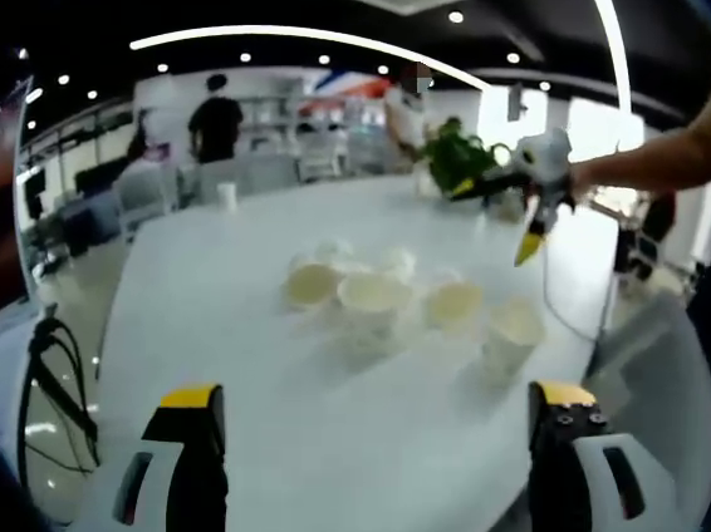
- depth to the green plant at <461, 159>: 75.4 cm
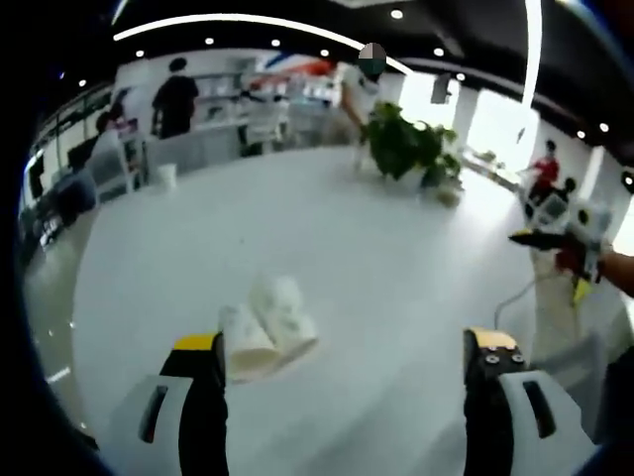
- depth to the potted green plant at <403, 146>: 59.7 cm
